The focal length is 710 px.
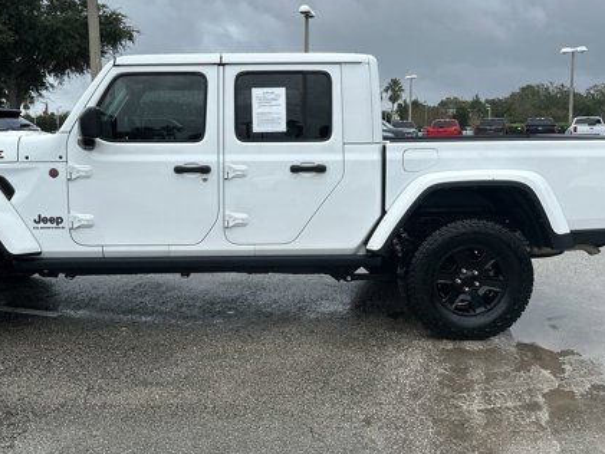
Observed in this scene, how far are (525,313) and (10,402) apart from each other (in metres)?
3.98

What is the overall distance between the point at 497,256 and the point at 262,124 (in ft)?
6.03

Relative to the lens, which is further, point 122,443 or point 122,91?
point 122,91

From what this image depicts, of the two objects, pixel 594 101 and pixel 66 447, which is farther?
pixel 594 101

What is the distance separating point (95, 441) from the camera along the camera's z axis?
3474mm

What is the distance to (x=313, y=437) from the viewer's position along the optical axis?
3589 mm

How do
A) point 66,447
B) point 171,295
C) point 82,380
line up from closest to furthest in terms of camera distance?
point 66,447 < point 82,380 < point 171,295

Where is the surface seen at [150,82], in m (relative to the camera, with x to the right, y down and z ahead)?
(-1.03, -0.98, 4.73)

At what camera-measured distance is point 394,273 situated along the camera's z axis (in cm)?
540

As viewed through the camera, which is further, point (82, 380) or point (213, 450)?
point (82, 380)

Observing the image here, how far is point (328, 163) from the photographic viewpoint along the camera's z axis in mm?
4790

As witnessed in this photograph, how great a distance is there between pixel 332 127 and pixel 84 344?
2289 mm

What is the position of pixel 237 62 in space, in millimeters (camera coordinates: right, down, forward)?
(-439, -1116, 4771)

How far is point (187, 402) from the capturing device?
156 inches

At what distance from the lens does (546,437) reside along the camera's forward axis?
12.1ft

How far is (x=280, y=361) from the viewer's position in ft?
15.2

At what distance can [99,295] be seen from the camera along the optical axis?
20.1 ft

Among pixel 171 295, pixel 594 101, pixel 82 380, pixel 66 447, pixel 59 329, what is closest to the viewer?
pixel 66 447

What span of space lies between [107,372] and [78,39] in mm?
36055

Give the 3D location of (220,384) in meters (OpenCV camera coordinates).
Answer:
(-0.49, 0.94, 4.22)

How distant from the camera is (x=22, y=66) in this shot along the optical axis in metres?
38.3

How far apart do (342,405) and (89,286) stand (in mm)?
3294

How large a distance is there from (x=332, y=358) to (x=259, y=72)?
1.97 metres
